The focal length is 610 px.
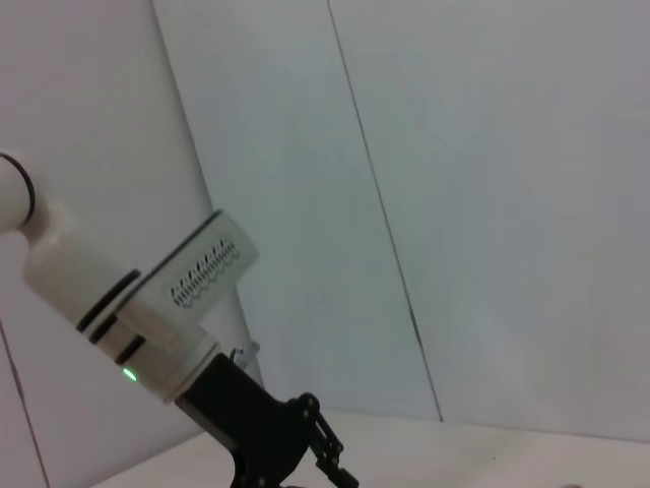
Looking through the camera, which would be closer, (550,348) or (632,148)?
(632,148)

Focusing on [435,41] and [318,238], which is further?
[318,238]

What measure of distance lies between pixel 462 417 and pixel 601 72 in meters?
0.45

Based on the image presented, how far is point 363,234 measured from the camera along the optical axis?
85.8cm

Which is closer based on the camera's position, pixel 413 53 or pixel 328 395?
pixel 413 53

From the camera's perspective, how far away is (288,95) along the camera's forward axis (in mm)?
906

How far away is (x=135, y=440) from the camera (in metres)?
1.01

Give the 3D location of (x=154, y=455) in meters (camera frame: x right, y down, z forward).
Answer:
(-0.294, 0.349, 1.029)

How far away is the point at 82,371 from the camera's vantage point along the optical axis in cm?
96.5

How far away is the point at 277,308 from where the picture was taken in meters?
1.06

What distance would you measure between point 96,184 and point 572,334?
752mm

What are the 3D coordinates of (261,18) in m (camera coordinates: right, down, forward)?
(-0.103, -0.334, 0.909)

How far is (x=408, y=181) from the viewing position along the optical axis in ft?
2.52

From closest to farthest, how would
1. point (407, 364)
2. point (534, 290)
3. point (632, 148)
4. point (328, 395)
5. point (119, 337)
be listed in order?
point (119, 337)
point (632, 148)
point (534, 290)
point (407, 364)
point (328, 395)

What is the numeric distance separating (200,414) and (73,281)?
0.431ft

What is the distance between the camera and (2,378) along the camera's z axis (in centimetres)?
88.5

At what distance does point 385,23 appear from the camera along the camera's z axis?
0.74 m

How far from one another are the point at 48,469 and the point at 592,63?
89.6cm

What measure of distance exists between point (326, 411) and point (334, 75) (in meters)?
0.53

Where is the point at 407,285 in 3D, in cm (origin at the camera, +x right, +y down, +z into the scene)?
(10.1, 5.2, 81.2)

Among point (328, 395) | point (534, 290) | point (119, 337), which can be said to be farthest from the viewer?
point (328, 395)

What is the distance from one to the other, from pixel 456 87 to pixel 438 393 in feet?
1.29

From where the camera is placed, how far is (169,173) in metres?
1.10
